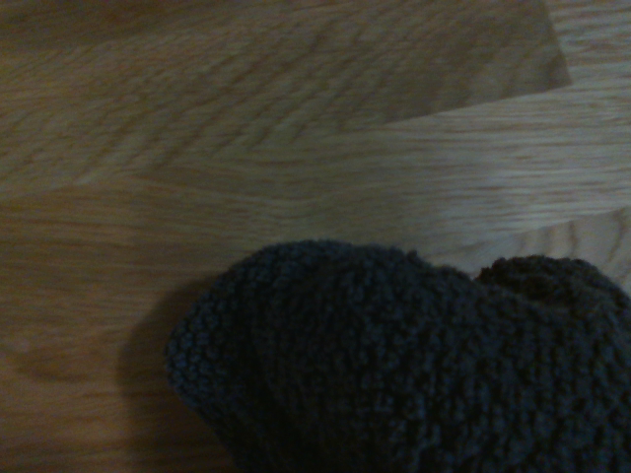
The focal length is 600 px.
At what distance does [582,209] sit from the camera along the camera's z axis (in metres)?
0.211

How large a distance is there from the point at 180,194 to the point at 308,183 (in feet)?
0.140

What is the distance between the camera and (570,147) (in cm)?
21.7

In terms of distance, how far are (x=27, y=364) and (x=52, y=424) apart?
0.020m

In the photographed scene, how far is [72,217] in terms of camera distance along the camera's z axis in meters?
0.194

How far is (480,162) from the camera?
21.2 centimetres

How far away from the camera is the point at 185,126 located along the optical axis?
8.09 inches

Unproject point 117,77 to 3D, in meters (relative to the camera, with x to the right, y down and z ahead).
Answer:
(-0.068, -0.053, 0.207)

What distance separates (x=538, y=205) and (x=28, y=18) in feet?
0.623

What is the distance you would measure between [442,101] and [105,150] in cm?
11.8

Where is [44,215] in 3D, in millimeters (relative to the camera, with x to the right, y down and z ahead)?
(-87, -5, 193)

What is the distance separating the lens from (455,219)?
206mm

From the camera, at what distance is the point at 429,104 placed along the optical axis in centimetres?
21.6

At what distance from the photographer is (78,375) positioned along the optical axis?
7.17 inches

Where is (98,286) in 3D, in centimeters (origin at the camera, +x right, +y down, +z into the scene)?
(-6.9, 1.7, 18.9)

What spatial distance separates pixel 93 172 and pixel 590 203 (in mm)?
170

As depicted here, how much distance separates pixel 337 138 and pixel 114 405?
0.370ft

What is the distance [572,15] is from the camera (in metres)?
0.231
